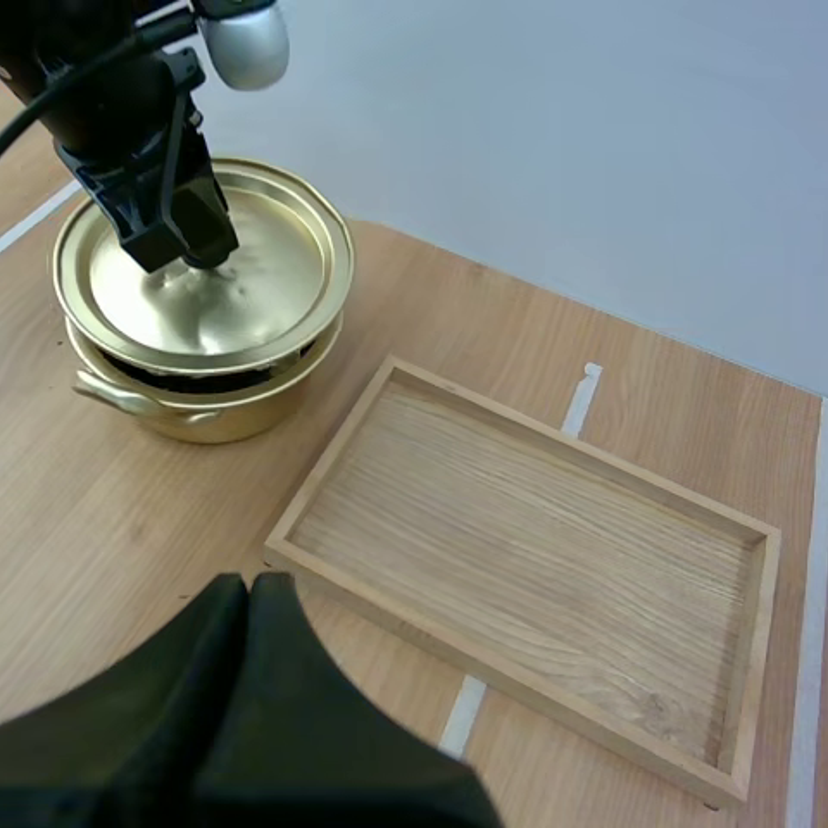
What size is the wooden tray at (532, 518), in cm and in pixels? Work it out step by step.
Physical size ≈ 25.9 cm
Edges: (325, 450), (763, 678)
Apparent size = √((763 - 325)² + (678 - 450)²) = 494 px
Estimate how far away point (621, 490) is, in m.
0.41
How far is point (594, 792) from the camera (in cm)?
32.4
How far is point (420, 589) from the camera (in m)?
0.37
